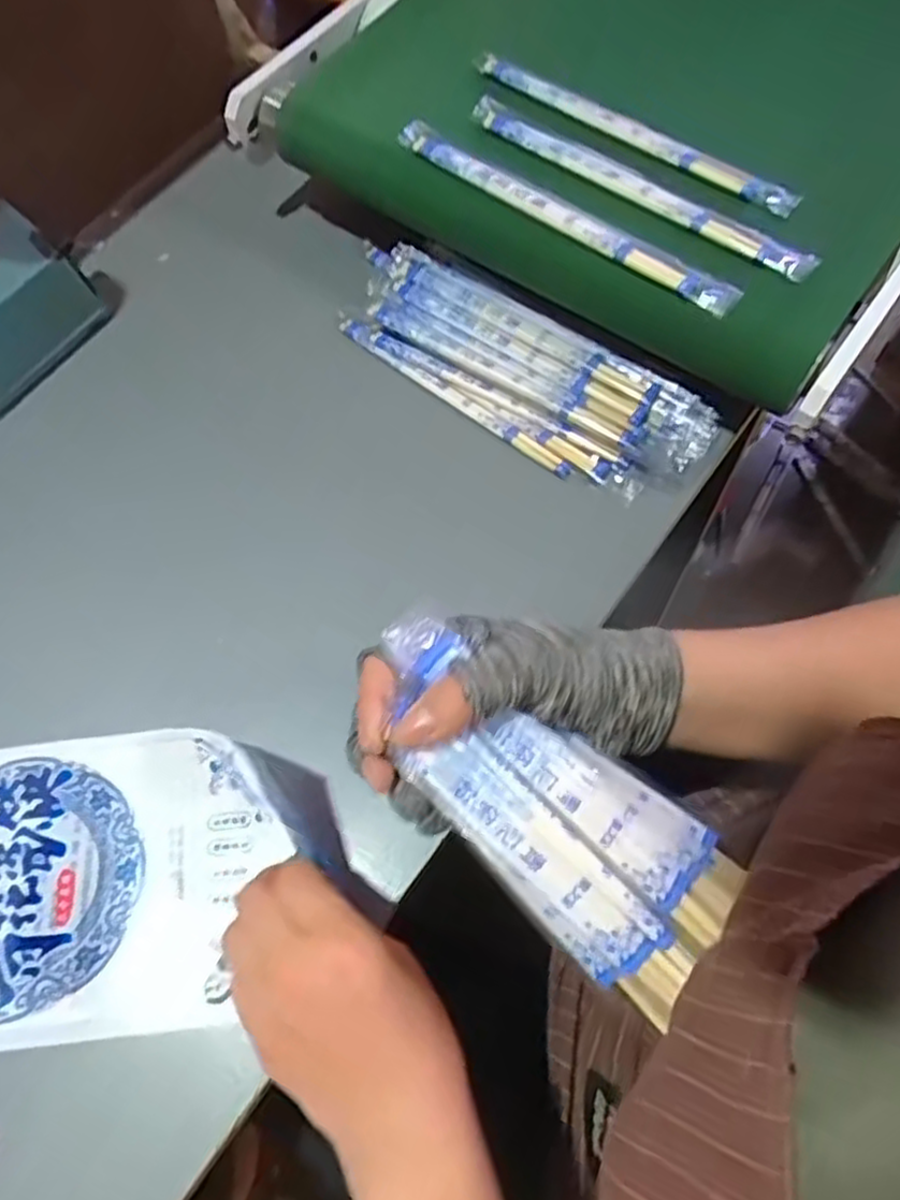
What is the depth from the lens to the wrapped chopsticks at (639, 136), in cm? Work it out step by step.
Opposite edges: (477, 61), (796, 208)
Actual span across the view ≈ 21.1 cm
Span in pixels = √((796 − 477)² + (208 − 61)²) = 351 px
Focal length ≈ 770 px
Depth = focal length × actual span ÷ span in pixels = 770 × 21.1 ÷ 351 = 46.3 cm
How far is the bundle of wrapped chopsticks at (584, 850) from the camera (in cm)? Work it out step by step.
Opposite edges: (380, 641), (727, 919)
Actual span across the view ≈ 18.7 cm
Span in pixels = √((727 − 380)² + (919 − 641)²) = 445 px
Depth = focal length × actual span ÷ span in pixels = 770 × 18.7 ÷ 445 = 32.4 cm
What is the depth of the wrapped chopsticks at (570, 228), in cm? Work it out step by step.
Opposite edges: (402, 132), (733, 306)
Actual span across the view ≈ 21.4 cm
Span in pixels = √((733 − 402)² + (306 − 132)²) = 374 px
Depth = focal length × actual span ÷ span in pixels = 770 × 21.4 ÷ 374 = 44.1 cm
